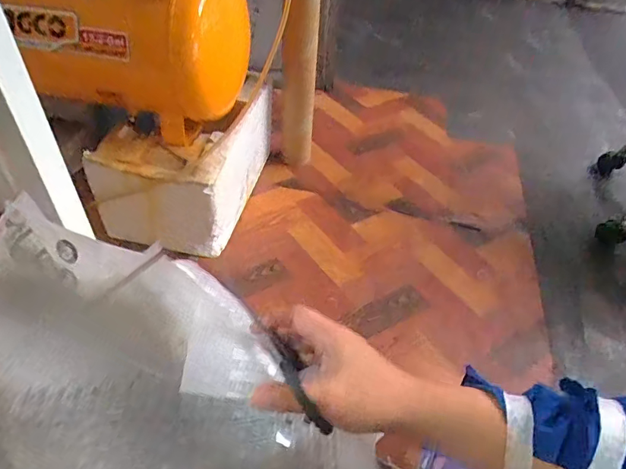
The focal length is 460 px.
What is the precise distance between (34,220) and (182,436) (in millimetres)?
252

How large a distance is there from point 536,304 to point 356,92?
3.492ft

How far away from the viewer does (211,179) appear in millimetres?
902

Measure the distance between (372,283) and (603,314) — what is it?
53.1 centimetres

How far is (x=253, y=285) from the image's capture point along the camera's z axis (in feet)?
3.338

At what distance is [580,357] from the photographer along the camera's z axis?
0.873 m

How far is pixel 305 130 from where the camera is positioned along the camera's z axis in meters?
1.306

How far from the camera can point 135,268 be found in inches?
16.97

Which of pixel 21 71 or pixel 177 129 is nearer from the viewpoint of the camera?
pixel 21 71

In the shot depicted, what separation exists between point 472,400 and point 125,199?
84.6 centimetres

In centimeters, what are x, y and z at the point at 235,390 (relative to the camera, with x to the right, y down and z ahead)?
(-5.9, 12.0, 35.1)

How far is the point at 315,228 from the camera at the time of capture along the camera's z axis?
1138mm

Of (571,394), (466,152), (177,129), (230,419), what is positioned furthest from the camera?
(466,152)

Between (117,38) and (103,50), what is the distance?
0.044 m

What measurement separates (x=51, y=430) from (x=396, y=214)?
91.2 cm

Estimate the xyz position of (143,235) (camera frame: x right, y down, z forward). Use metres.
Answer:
(-0.387, 0.002, 1.046)

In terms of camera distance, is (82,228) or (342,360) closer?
(342,360)

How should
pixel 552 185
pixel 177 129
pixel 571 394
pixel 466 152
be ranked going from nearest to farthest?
pixel 571 394 → pixel 177 129 → pixel 552 185 → pixel 466 152

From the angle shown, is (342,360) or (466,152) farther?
(466,152)

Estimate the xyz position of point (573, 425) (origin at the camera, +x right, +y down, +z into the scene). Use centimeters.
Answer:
(18.1, 13.3, 31.9)

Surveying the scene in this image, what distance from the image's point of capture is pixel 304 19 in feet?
3.437

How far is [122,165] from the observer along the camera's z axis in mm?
911

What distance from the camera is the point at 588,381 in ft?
2.723
